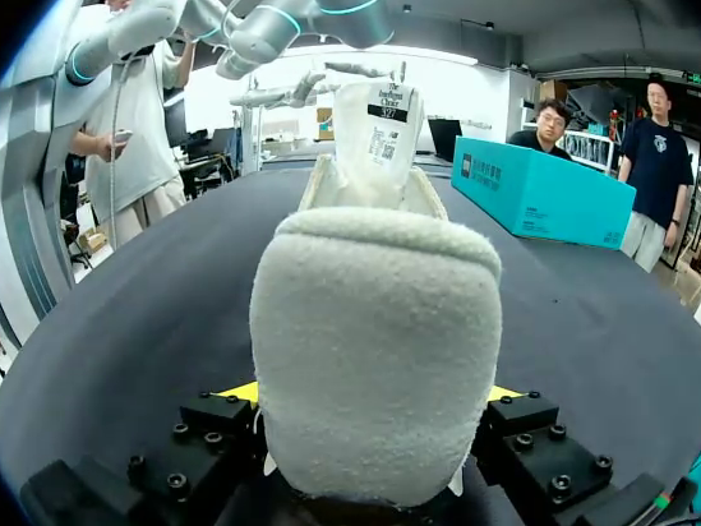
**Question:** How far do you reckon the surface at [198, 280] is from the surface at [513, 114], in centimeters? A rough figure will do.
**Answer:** Best guess: 536 cm.

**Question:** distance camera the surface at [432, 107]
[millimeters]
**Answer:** Looks like 3861 mm.

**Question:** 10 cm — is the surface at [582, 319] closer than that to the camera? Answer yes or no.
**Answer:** no

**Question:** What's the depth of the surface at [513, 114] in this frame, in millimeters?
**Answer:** Roughly 3665 mm.

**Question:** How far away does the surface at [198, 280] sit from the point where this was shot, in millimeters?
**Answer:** It's about 247 mm away.

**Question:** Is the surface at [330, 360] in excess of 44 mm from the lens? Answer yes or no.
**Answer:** yes

